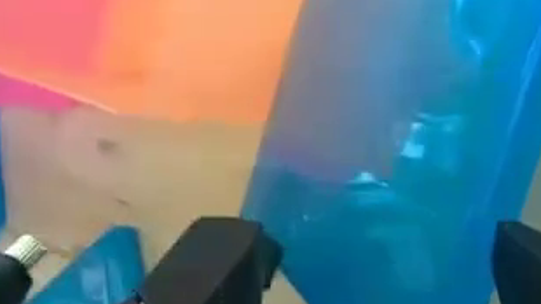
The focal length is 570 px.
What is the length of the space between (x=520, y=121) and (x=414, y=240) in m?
0.031

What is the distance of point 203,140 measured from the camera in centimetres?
28.3

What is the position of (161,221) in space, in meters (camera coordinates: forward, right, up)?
(0.300, -0.055, -0.036)

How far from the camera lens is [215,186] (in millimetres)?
271

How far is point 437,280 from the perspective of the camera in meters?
0.107

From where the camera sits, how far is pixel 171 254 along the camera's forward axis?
0.091m

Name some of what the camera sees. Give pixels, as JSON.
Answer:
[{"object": "blue jewel case", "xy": [428, 107]}]

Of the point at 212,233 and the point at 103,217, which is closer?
the point at 212,233

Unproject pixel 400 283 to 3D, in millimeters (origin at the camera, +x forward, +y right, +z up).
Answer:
(113, 27, -27)

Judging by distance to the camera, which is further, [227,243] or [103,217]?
[103,217]

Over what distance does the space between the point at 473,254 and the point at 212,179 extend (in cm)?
18.3

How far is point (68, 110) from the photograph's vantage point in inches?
15.68

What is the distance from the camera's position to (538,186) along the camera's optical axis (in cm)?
15.9

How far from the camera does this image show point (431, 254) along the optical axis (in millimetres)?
108

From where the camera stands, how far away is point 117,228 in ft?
1.058

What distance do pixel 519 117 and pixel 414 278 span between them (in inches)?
1.48

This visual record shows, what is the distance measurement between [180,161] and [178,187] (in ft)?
0.044
